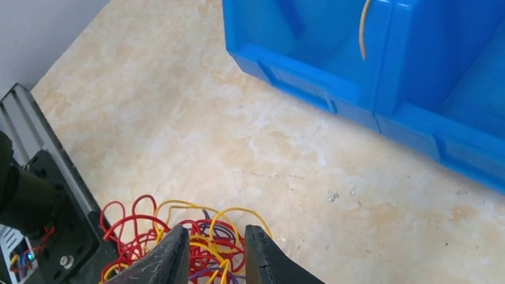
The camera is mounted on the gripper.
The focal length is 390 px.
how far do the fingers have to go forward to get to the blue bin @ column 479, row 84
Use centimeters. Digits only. 14.8
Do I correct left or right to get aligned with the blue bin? right
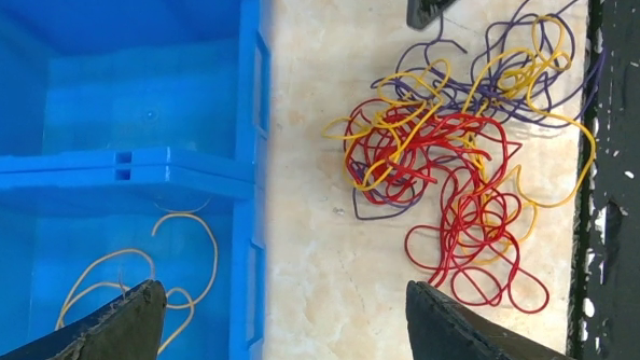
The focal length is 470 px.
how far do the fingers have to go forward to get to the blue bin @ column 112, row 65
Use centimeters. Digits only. 31.0
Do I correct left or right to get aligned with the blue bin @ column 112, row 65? left
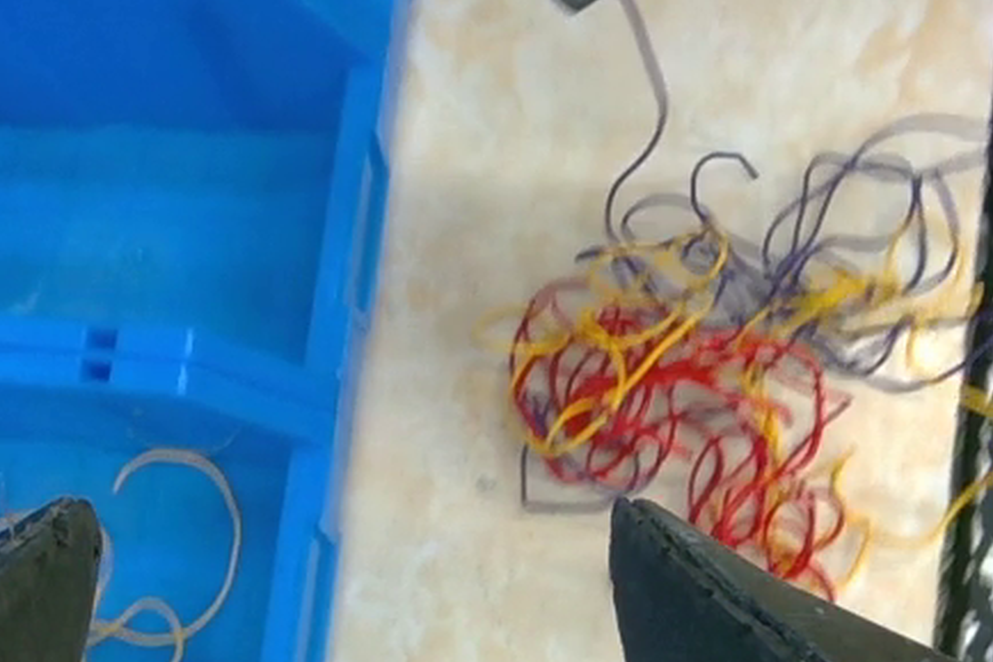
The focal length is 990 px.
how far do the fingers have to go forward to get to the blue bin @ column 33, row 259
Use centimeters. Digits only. 26.3
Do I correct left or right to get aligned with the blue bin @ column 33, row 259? left
